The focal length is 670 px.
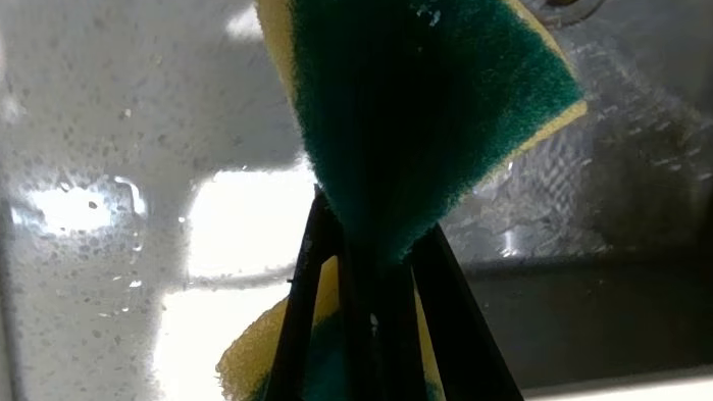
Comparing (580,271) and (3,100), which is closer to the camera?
(3,100)

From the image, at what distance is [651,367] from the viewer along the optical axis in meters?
0.410

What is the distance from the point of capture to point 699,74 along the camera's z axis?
611 mm

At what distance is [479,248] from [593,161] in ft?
0.405

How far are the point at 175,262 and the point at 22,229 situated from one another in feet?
0.235

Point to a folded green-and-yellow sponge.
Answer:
(417,80)

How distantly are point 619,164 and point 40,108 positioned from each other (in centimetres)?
47.4

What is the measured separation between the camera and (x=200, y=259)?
0.321 metres

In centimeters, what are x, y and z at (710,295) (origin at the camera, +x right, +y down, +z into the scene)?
(27.1, 7.4, 52.7)

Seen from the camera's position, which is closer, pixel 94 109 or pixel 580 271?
pixel 94 109

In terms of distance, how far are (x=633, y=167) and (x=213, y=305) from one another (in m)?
0.419

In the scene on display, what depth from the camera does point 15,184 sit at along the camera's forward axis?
0.294m

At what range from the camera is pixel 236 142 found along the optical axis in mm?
319

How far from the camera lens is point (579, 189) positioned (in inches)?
22.82

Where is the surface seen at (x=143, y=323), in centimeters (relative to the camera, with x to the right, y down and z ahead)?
(-10.5, 6.1, 31.7)

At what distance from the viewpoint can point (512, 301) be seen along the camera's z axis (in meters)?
0.514

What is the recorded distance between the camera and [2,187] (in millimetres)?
292
